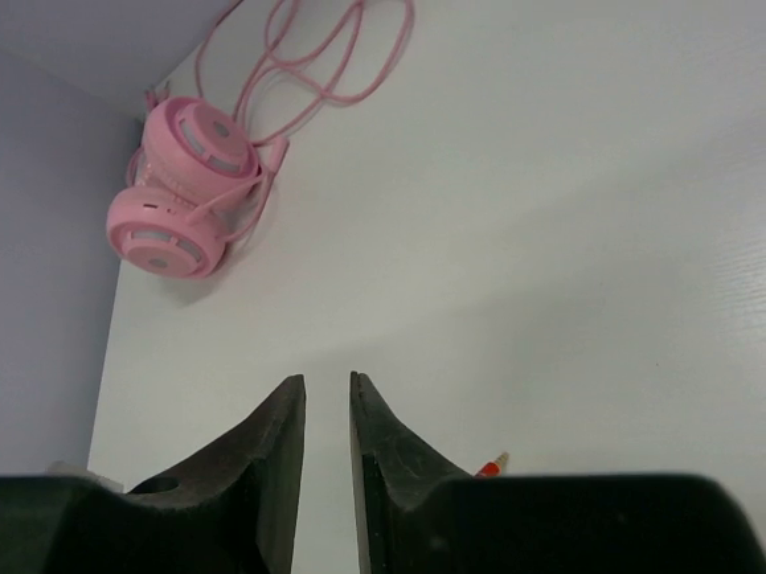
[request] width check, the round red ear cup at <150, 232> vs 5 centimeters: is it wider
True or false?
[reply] True.
